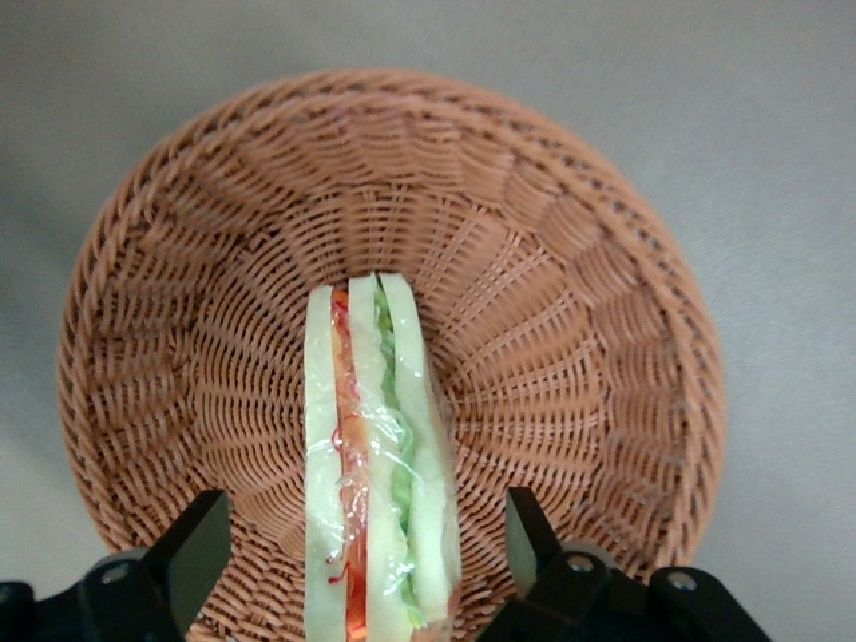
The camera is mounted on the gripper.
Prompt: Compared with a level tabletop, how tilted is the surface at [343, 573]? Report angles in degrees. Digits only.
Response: 31

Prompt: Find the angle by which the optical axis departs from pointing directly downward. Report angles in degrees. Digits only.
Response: 15

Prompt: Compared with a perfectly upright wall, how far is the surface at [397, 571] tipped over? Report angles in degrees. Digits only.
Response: 49

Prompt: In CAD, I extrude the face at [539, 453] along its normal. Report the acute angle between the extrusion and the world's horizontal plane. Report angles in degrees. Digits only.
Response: 86

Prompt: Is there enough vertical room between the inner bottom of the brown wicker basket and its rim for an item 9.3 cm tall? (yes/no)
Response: No

